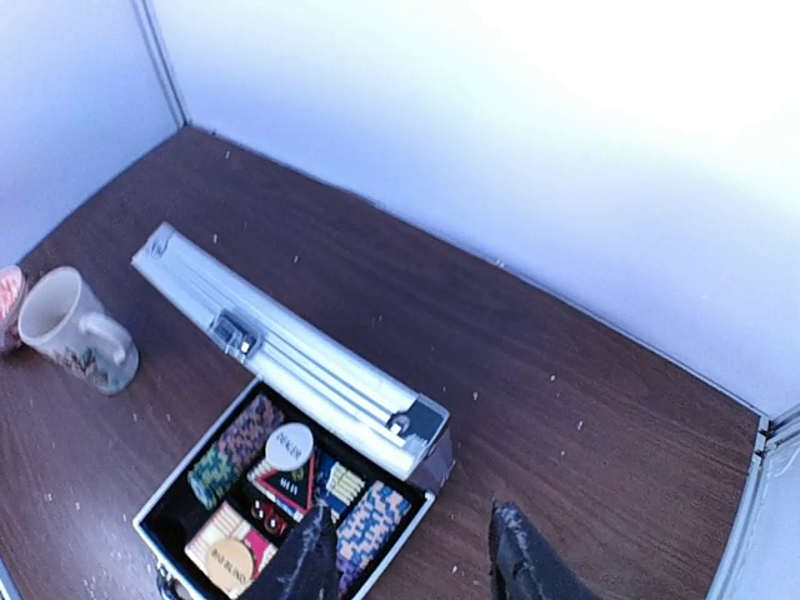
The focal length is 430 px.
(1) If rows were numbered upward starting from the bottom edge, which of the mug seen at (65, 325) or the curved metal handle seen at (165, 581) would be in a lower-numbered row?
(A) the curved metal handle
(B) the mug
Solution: (A)
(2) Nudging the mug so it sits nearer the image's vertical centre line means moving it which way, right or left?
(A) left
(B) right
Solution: (B)
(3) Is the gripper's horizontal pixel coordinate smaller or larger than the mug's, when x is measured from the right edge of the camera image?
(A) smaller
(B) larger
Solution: (A)
